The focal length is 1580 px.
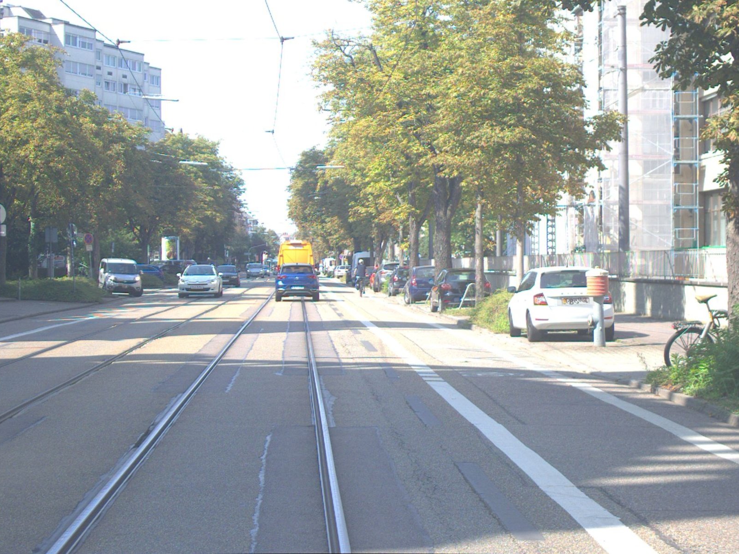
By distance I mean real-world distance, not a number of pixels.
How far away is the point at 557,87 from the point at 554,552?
28328 millimetres

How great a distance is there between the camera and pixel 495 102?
36.6 metres

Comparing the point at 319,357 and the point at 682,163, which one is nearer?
the point at 319,357

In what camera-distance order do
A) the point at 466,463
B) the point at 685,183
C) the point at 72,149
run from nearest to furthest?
the point at 466,463 < the point at 72,149 < the point at 685,183

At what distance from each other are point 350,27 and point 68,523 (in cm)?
4593

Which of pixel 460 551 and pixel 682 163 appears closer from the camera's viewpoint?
pixel 460 551

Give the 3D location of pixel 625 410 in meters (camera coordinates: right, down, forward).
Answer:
(2.66, 1.38, 16.49)

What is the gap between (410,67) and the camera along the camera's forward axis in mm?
54750

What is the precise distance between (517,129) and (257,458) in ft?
82.6

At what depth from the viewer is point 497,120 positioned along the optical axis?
37473 mm

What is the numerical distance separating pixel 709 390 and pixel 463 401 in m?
2.75

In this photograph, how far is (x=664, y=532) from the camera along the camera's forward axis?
9007 millimetres

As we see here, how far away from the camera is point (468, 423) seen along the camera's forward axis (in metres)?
14.9

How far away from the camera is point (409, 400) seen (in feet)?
56.2

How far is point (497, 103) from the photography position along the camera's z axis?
3635 centimetres

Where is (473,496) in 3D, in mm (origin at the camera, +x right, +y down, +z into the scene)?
(669, 1410, 10251)

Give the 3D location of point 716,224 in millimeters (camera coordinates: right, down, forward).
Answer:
(15688, -2362, 71796)

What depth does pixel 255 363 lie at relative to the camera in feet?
75.6

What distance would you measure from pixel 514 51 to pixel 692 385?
1962cm

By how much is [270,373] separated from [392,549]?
1263 centimetres

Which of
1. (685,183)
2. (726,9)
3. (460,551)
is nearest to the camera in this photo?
(460,551)

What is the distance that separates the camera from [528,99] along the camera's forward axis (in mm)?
35962

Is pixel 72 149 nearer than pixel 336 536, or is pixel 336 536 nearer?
pixel 336 536
